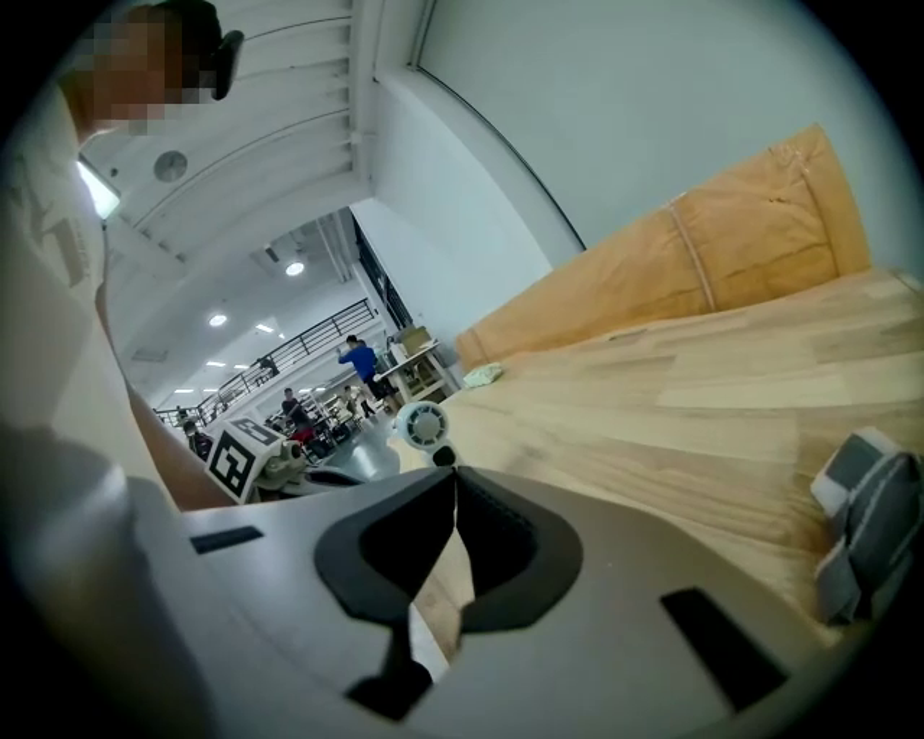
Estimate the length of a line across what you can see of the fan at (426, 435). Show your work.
Actual size ~ 5.1 cm
Edge pixels: (405, 440), (446, 431)
Size in pixels = sqrt((446 - 405)**2 + (440 - 431)**2) = 42 px
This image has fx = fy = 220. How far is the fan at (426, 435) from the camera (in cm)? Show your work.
Depth = focal length * actual size / size in pixels = 220 * 5.1 / 42 = 26.7 cm
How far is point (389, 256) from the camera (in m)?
2.38
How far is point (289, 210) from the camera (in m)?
1.40
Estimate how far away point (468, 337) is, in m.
1.56
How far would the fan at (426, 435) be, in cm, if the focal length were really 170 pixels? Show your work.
Depth = focal length * actual size / size in pixels = 170 * 5.1 / 42 = 20.6 cm
